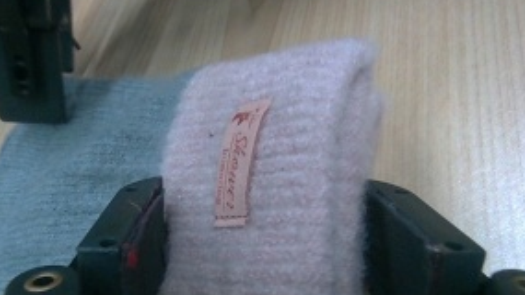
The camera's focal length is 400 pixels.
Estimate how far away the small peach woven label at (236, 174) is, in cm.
9.8
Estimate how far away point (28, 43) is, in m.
0.130
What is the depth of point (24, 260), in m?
0.138
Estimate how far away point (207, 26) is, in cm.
18.0
